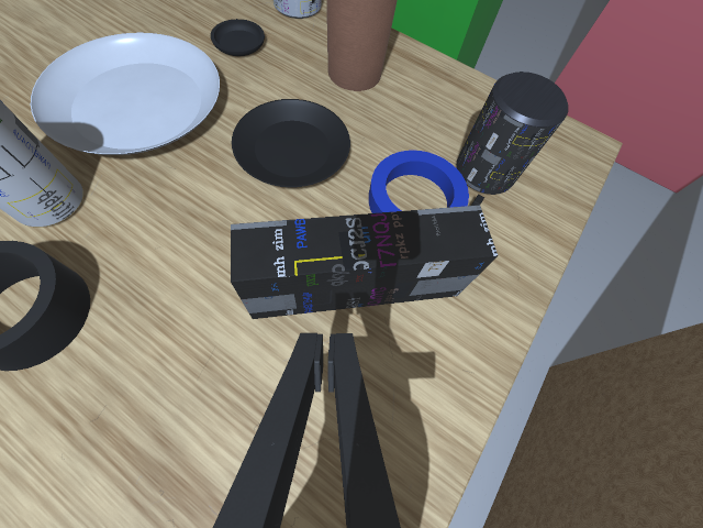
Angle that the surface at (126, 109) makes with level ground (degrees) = 0 deg
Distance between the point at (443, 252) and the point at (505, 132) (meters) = 0.155m
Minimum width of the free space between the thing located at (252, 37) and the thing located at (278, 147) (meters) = 0.106m
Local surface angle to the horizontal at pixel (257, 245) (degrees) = 0 deg
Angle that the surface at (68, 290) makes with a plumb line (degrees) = 0 deg
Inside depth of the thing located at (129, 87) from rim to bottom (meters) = 0.022m
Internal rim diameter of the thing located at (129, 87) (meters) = 0.202m
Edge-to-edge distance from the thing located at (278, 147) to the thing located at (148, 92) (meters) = 0.032m
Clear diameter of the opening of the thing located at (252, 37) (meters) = 0.063m
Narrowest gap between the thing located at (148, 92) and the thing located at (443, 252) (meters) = 0.172m
